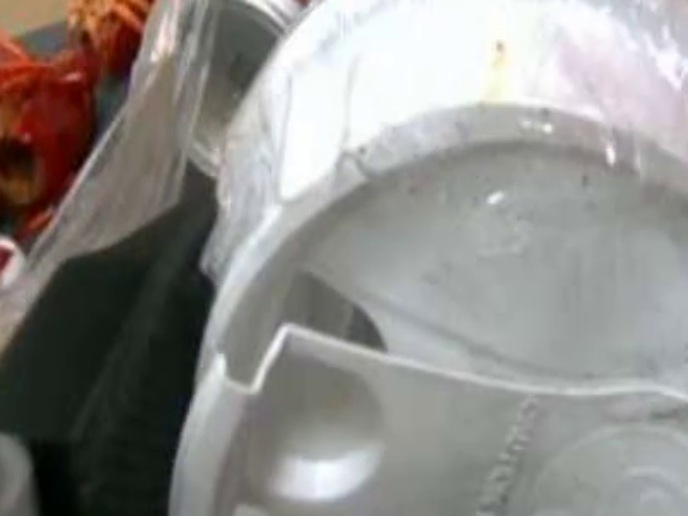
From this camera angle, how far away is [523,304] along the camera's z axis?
0.100 meters

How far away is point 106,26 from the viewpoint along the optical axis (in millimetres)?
337

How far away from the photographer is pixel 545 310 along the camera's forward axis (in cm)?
9.9

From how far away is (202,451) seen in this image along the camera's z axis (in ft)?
0.352

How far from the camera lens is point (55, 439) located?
9.1 centimetres

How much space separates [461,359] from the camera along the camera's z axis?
10.3 centimetres

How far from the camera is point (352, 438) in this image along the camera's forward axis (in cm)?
10.7

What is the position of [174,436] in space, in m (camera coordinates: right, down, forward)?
(-0.021, 0.017, 0.112)

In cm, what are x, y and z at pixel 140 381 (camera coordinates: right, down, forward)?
(-2.3, 1.1, 10.2)

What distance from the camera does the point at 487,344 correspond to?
4.00 inches

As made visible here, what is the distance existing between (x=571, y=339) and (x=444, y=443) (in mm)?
19

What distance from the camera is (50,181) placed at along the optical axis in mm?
296

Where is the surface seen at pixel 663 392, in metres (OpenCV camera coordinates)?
(0.039, 0.012, 0.100)
